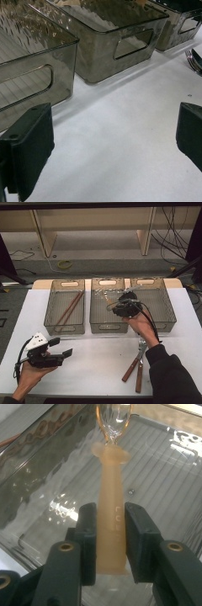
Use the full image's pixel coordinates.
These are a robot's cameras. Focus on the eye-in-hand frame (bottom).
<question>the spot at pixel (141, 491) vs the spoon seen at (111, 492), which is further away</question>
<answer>spot at pixel (141, 491)</answer>
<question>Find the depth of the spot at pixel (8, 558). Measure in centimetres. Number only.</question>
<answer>20</answer>
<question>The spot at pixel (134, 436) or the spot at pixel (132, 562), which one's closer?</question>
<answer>spot at pixel (132, 562)</answer>
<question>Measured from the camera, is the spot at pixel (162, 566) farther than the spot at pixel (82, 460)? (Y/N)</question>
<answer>N</answer>
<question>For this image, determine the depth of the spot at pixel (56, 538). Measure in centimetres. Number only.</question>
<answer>20</answer>
